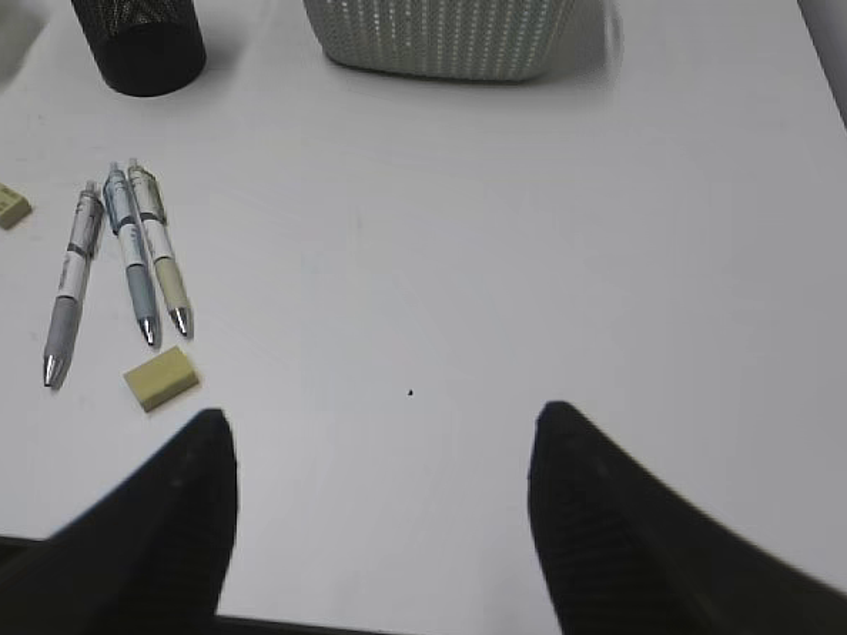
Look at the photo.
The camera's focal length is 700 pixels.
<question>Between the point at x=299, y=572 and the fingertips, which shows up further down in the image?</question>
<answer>the point at x=299, y=572</answer>
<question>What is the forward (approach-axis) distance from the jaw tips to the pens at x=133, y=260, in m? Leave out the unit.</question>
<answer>0.274</answer>
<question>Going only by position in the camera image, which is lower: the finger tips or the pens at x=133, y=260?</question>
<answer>the finger tips</answer>
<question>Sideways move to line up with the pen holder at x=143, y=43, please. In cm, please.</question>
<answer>14.8 left</answer>
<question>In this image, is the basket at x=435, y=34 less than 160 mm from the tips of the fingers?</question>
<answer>no</answer>
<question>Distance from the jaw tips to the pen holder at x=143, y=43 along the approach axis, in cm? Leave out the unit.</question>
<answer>38.5</answer>
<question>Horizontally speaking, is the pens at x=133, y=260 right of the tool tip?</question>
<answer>no</answer>
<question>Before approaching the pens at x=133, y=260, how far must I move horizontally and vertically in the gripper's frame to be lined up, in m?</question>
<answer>0.137 left, 0.060 down</answer>
